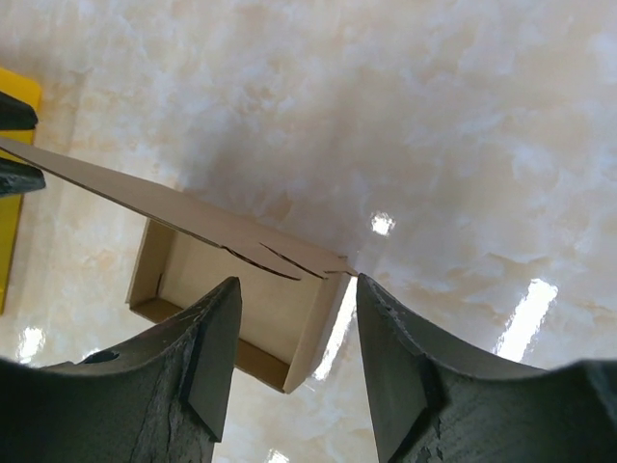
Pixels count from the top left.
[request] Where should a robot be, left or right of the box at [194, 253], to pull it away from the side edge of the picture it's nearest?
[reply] right
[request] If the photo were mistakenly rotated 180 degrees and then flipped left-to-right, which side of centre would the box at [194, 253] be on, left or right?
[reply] left
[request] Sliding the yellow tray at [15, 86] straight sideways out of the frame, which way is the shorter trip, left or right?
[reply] left
